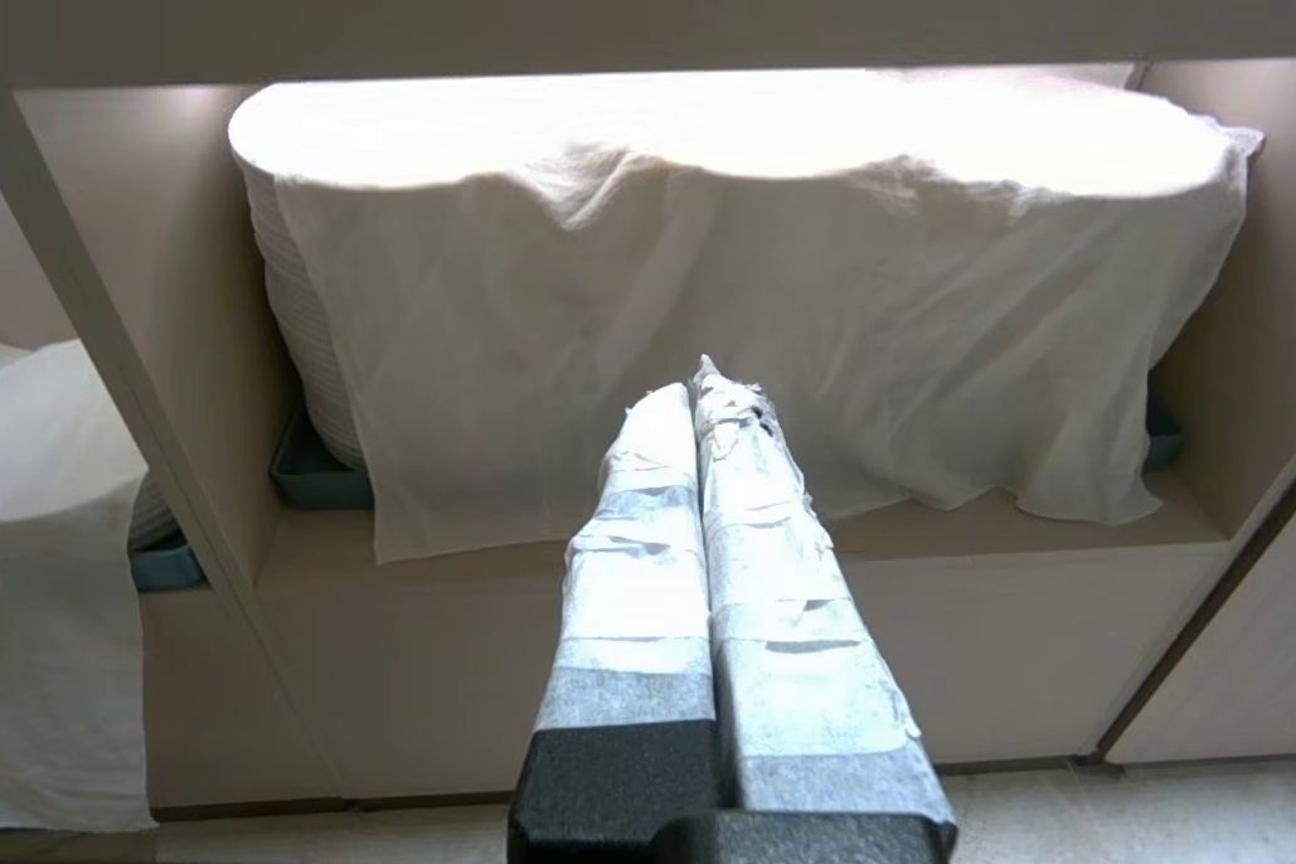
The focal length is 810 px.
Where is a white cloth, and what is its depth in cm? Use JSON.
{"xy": [724, 307], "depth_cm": 59.3}
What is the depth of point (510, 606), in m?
0.659
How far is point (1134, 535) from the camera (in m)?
0.663
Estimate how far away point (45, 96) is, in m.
0.408
